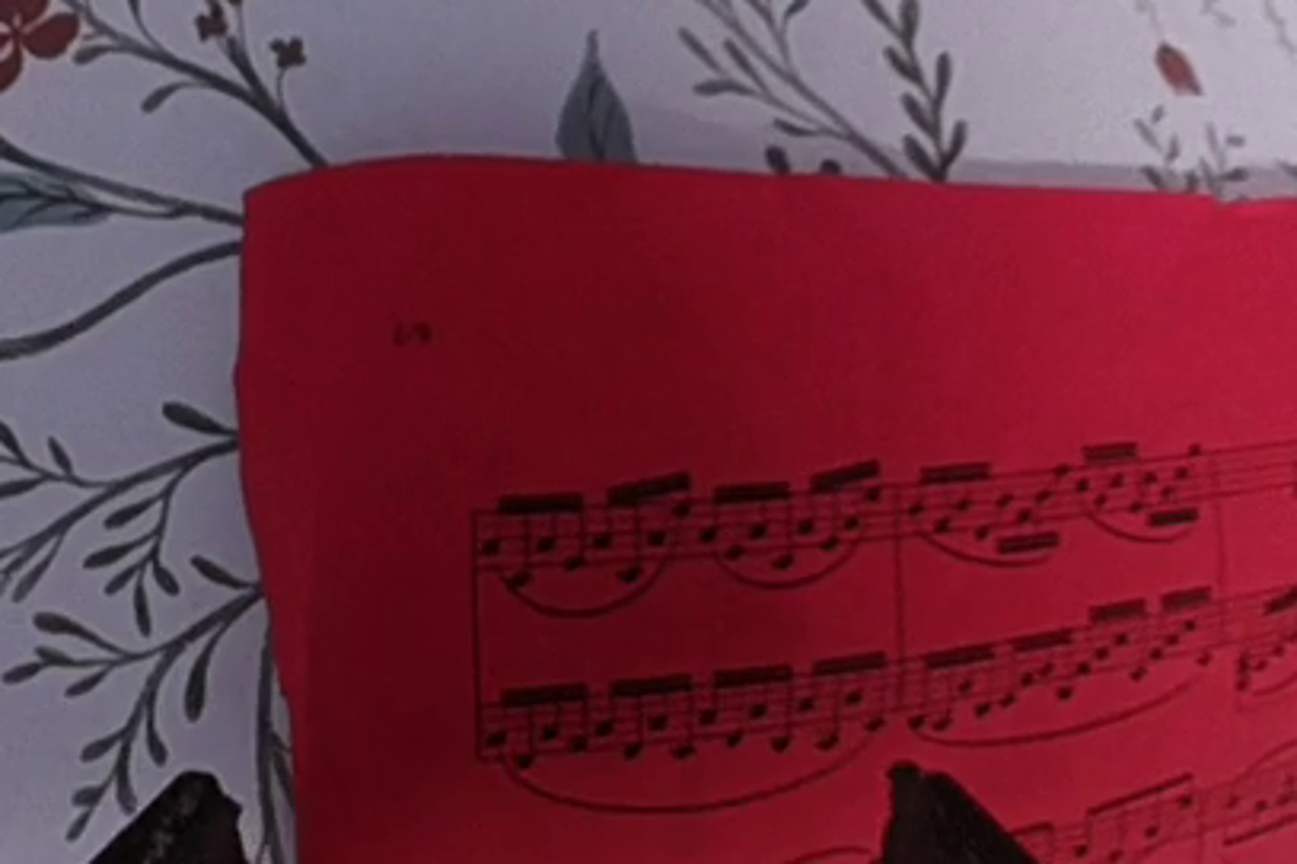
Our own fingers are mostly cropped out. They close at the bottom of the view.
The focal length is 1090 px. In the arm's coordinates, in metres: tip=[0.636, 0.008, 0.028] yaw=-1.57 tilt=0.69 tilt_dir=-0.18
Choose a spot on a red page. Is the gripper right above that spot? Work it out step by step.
Red page: at (686, 502)
Going straight down, the gripper lands at: (545, 799)
Offset right in the image: about 0.015 m
Offset up in the image: about 0.032 m
Image right, in the arm's axes = (cos(yaw), sin(yaw)) = (cos(-1.57), sin(-1.57)) = (0.001, -1.000)
Image up, in the arm's axes = (-sin(yaw), cos(yaw)) = (1.000, 0.001)
Move = offset right * image right + offset up * image up = 0.015 * (0.001, -1.000) + 0.032 * (1.000, 0.001) = (0.032, -0.015) m
Goal = tip + move = (0.636, 0.008) + (0.032, -0.015) = (0.668, -0.007) m
Distance to move = sqrt(0.032^2 + (-0.015)^2) = 0.035 m
Lined up (within 0.02 m)? 0.035 >= 0.02, so no
